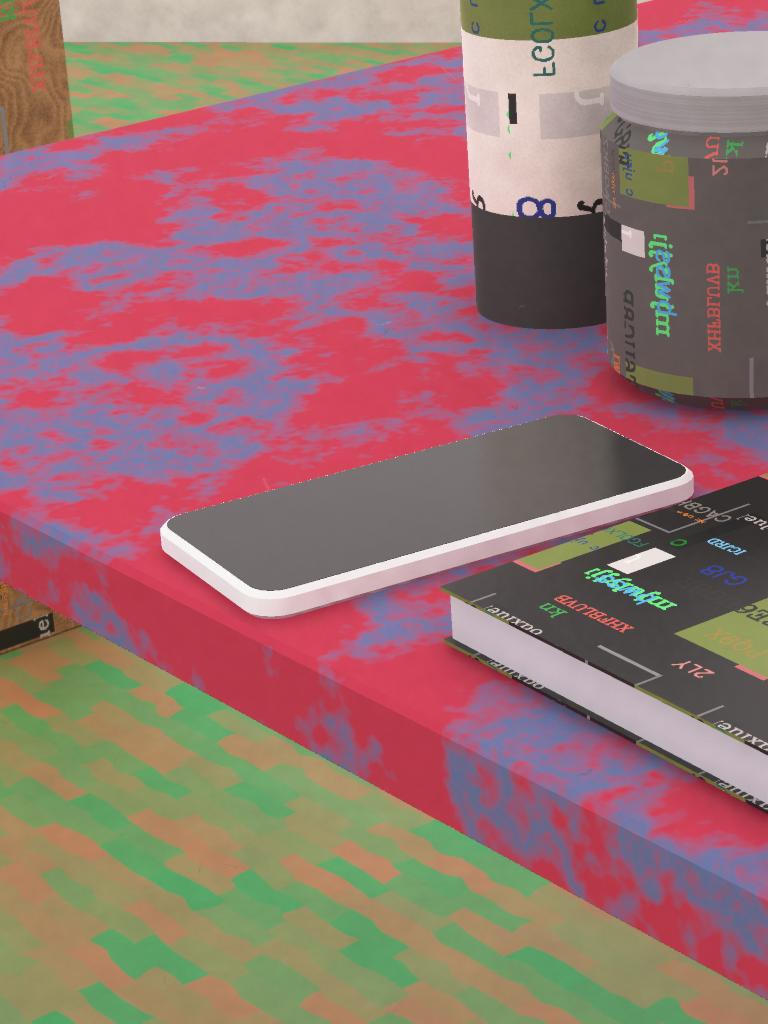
depth from camera for the phone at (421, 514)
Report lengths in centimetres.
Answer:
75 cm
Depth check: which is nearer the camera, point (84, 50) or point (535, 221)?
Answer:
point (535, 221)
Depth comparison between point (738, 22) and point (41, 663): which is farther?
Answer:
point (41, 663)
is the camera less than 100 cm away from point (18, 559)
(yes/no)
Answer:
yes
Measure the straight-line distance from point (18, 559) to the phone at (421, 514). Report lengths in centimetres.
Answer:
13 cm
checking depth order, point (593, 670) or point (110, 1009) nearer the camera?
Answer:
point (593, 670)
How far is point (738, 22) away from point (110, 1009)? Report lengths in centimetres.
Answer:
82 cm
